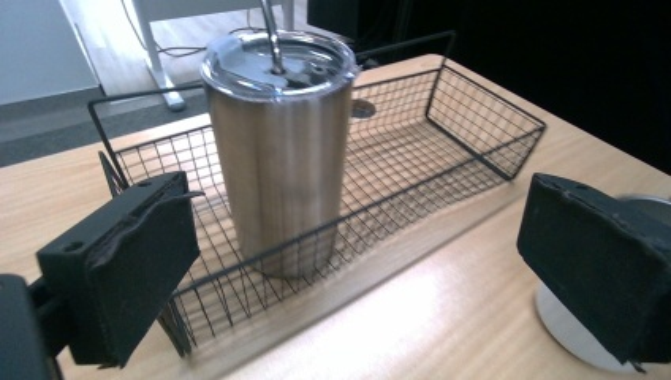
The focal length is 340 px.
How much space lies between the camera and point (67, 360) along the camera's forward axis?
0.743 ft

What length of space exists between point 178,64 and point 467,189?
188.3 centimetres

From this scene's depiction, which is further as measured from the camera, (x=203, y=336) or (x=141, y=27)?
(x=141, y=27)

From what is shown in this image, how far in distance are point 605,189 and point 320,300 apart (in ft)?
1.17

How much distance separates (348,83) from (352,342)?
0.18 metres

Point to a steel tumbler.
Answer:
(280,151)

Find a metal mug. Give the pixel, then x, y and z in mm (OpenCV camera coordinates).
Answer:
(572, 333), at (184, 111, 264)

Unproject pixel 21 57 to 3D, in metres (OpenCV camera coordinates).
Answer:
(-1.183, -0.499, 1.286)

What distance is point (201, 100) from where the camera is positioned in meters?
1.60

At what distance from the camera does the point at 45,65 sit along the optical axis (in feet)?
4.38

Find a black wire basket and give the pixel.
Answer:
(492, 133)

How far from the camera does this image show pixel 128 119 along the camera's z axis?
145.0 centimetres

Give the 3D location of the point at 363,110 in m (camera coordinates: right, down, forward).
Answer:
(0.038, -0.109, 0.469)

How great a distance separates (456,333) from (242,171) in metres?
0.20

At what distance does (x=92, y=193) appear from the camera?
1.080 feet

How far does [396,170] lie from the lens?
0.39 m

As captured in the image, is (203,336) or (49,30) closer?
(203,336)

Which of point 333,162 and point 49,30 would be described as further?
point 49,30

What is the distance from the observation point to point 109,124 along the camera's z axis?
1.42m

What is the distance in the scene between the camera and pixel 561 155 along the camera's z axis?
0.43 metres
